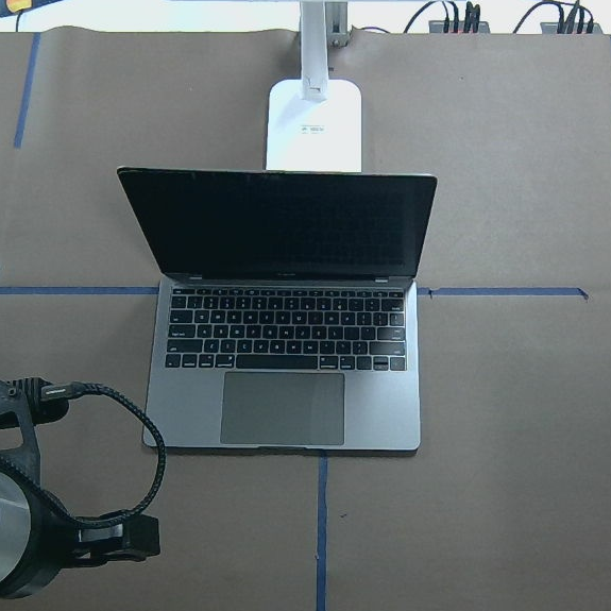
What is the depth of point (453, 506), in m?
0.81
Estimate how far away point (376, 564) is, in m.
0.79
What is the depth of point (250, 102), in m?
0.99
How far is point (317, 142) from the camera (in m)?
0.94
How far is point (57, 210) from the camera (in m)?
0.93
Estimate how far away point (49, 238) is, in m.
0.92
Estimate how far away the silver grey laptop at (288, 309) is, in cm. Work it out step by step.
Edge pixels: (156, 309), (419, 309)
Actual span ≈ 31.3 cm
Apparent span = 419 − 156 = 263 px
Focal length ≈ 740 px
Distance from the camera = focal length × actual span ÷ apparent span = 740 × 31.3 ÷ 263 = 88.1 cm
